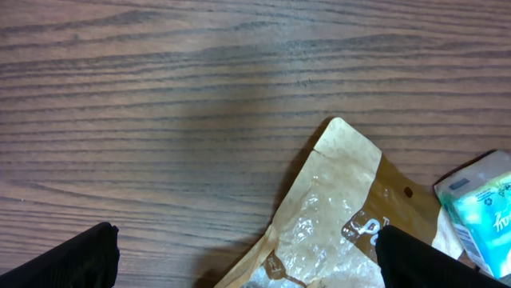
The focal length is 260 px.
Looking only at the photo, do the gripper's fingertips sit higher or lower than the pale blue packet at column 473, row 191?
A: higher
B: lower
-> B
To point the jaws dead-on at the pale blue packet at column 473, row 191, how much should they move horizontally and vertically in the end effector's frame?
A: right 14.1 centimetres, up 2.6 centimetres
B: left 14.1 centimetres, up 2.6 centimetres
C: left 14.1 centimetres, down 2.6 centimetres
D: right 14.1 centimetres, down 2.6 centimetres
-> D
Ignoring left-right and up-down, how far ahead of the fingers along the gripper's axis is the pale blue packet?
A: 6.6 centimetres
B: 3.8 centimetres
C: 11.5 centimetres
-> A
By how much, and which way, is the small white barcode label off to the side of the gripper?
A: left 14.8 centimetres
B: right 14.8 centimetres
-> B
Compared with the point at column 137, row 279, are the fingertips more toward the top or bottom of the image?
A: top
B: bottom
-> A
